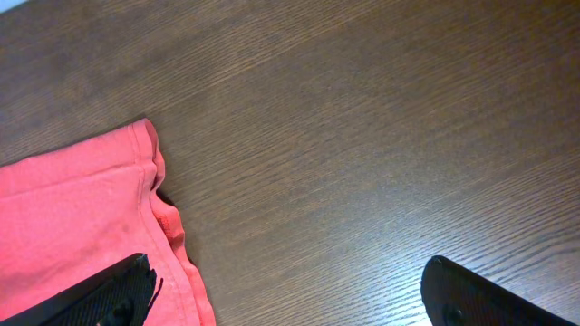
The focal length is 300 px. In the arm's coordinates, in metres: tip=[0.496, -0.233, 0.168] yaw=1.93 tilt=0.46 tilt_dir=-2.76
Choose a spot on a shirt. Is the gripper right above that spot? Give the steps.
Shirt: at (82, 199)
Spot straight below the gripper: (290, 207)
Error right in the image ≈ -0.189 m
Error up in the image ≈ 0.005 m
Image right, in the arm's axes = (cos(yaw), sin(yaw)) = (cos(1.93), sin(1.93)) = (-0.352, 0.936)
Image up, in the arm's axes = (-sin(yaw), cos(yaw)) = (-0.936, -0.352)
Move = error right × image right + error up × image up = -0.189 × (-0.352, 0.936) + 0.005 × (-0.936, -0.352) = (0.062, -0.179) m
Goal = tip + move = (0.496, -0.233) + (0.062, -0.179) = (0.558, -0.412) m
Length of the move = √(0.062² + (-0.179)²) = 0.189 m
Lined up (within 0.02 m)? 0.189 ≥ 0.02, so no
